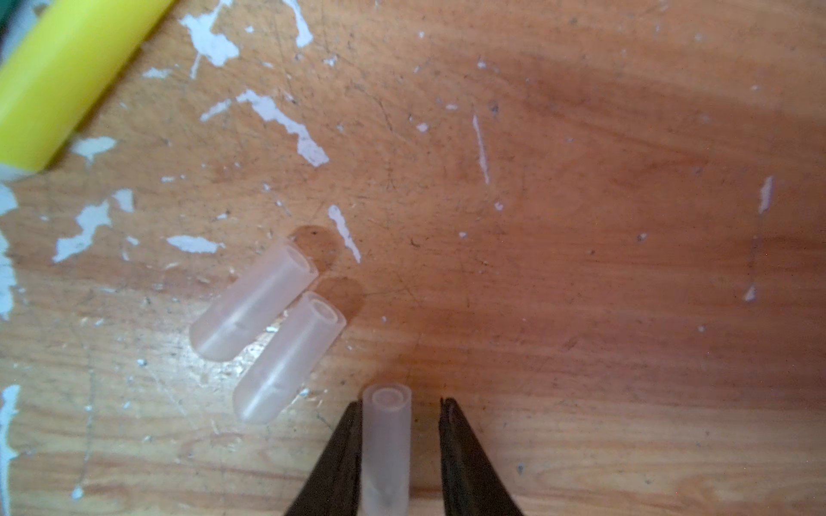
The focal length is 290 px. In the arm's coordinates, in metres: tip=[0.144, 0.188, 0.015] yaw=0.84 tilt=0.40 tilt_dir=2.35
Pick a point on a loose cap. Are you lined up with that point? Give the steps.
Loose cap: pixel (386, 446)
Going straight down, the gripper lands at: (400, 414)
Offset right in the image ≈ -0.004 m
Offset up in the image ≈ -0.006 m
Image right, in the arm's axes = (cos(yaw), sin(yaw)) = (cos(0.84), sin(0.84)) = (0.667, 0.745)
Image up, in the arm's axes = (-sin(yaw), cos(yaw)) = (-0.745, 0.667)
Move = offset right · image right + offset up · image up = -0.004 · (0.667, 0.745) + (-0.006) · (-0.745, 0.667) = (0.002, -0.007) m
Target = tip + move = (0.144, 0.188) + (0.002, -0.007) = (0.146, 0.181) m
Length of the move = √(0.002² + (-0.007)²) = 0.007 m
Lined up (within 0.02 m)? 0.007 < 0.02, so yes
